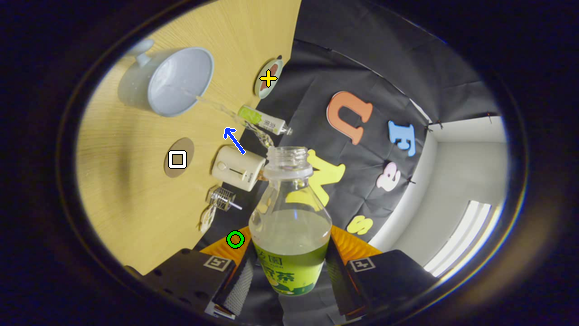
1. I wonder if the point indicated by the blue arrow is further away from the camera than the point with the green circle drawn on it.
yes
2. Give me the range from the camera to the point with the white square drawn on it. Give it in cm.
~29.1 cm
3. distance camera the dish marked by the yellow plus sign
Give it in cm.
~51.7 cm
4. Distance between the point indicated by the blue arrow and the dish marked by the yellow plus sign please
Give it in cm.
~31.2 cm
